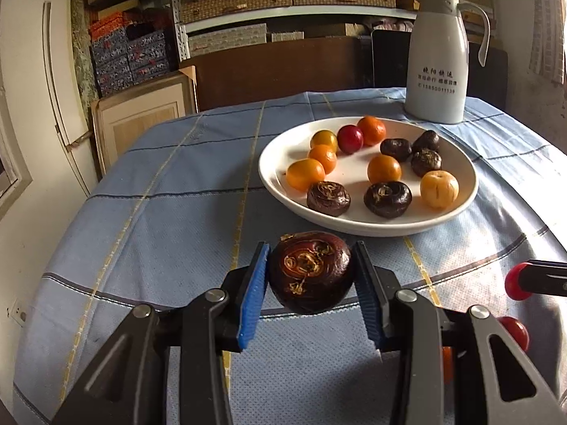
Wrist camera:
Prompt: Trimming the picture strip by strip from its bottom, does the red fruit at (x=350, y=136) survive longer than the white jug at (x=438, y=52)?
[A] no
[B] yes
Response: A

Prompt: With the photo rotated by one half turn, is the white jug at (x=438, y=52) to the right or left of the red fruit at (x=350, y=136)?
[A] left
[B] right
Response: A

Prompt: Would sliding the white jug at (x=438, y=52) a little leftward in the image bring it nearer to the red fruit at (x=350, y=136)?
[A] yes
[B] no
Response: A

